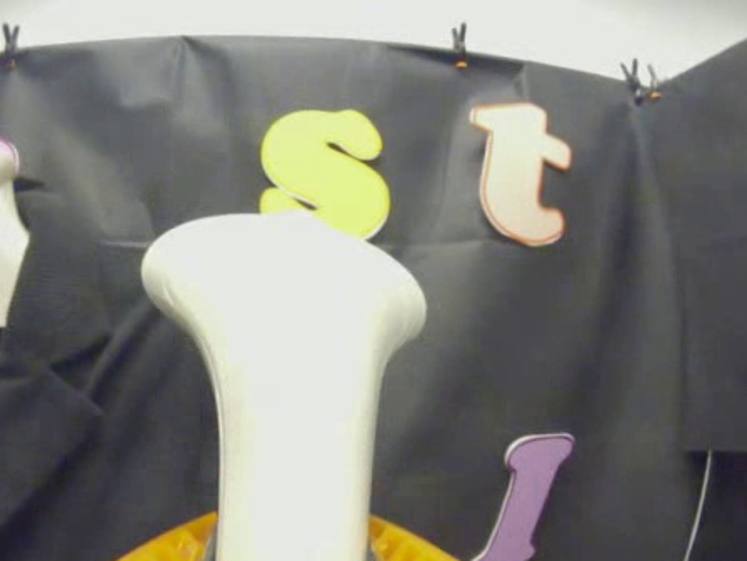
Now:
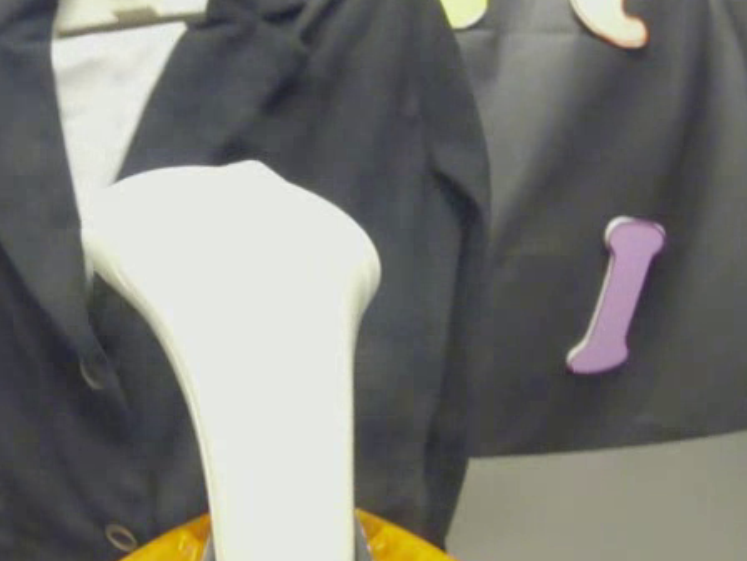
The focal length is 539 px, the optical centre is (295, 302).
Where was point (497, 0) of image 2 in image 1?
[401, 205]
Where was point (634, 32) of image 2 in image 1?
[549, 226]
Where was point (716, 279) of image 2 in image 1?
[634, 474]
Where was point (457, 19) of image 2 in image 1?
[356, 230]
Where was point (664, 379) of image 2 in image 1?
out of view
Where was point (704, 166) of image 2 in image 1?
[622, 359]
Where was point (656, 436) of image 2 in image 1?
out of view
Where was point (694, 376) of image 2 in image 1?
out of view
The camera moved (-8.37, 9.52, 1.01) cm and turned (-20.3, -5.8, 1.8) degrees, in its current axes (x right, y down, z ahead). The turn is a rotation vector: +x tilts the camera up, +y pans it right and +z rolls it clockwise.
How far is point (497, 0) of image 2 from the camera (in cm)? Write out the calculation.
Same point in image 1: (401, 205)
Lens distortion: too large to triangulate
Estimated depth ≈ 65.6 cm
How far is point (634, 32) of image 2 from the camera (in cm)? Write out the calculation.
Same point in image 1: (549, 226)
Lens distortion: too large to triangulate
Estimated depth ≈ 63.9 cm
